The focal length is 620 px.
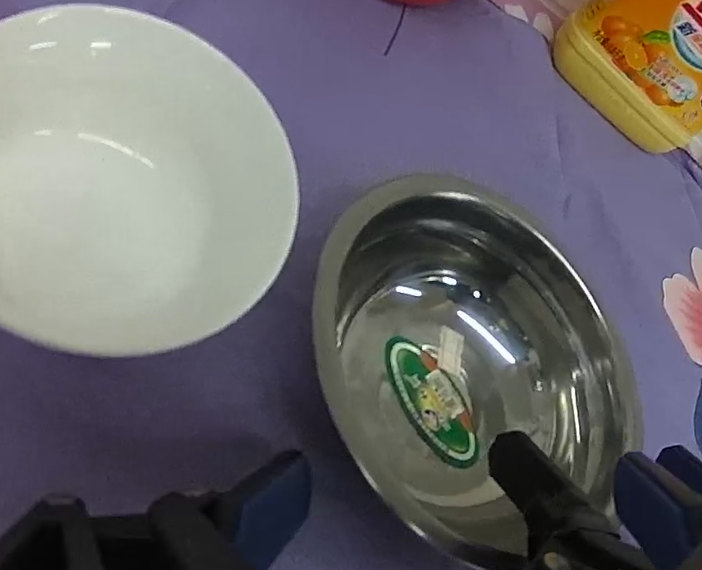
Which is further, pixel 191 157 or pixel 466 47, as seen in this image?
pixel 466 47

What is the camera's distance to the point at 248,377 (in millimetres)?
202

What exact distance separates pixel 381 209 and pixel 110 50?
104mm

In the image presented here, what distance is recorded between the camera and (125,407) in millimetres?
176

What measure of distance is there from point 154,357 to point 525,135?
0.894 ft

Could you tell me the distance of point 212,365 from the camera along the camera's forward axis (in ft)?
0.646

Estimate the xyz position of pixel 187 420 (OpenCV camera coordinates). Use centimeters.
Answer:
(-5.1, 4.1, 18.4)

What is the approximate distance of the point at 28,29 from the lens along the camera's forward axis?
15.4 cm

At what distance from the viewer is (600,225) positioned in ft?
1.194

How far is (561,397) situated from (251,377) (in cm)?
12.5

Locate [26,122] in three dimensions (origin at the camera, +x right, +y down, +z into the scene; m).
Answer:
(-0.103, -0.050, 0.168)

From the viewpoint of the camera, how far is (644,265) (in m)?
0.377

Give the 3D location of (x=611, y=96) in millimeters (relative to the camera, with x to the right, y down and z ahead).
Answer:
(198, -151, 440)

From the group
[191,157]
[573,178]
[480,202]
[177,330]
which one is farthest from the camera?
[573,178]

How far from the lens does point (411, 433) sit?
22.3cm

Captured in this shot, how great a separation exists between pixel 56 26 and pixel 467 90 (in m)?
0.258

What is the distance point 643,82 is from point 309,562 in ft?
1.366

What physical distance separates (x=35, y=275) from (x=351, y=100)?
0.597 feet

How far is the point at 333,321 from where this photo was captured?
0.174 meters

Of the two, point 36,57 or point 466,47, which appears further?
point 466,47

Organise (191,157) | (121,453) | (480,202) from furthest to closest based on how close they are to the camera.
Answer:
(480,202) > (191,157) > (121,453)

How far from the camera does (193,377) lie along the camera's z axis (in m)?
0.191

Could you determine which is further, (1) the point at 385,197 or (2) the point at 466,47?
(2) the point at 466,47
